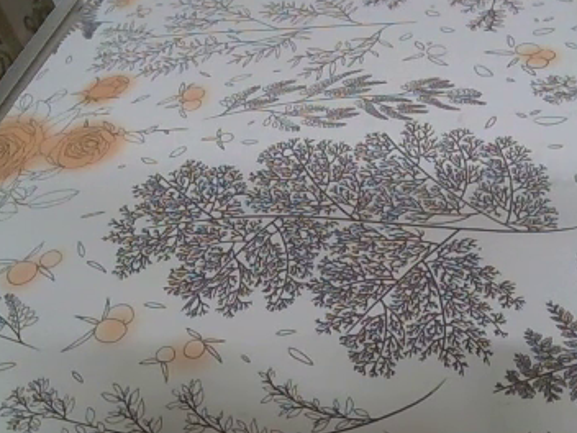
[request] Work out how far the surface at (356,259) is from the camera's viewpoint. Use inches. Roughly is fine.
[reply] It's about 8 in away.
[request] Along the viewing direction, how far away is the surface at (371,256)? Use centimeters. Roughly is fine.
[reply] Approximately 21 cm.
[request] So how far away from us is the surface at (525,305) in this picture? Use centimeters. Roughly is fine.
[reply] It's about 19 cm away.
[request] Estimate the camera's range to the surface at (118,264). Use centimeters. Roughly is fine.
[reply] The surface at (118,264) sits about 22 cm away.
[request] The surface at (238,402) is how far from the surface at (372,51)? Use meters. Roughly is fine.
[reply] Roughly 0.17 m in a straight line.
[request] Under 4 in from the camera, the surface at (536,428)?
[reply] no
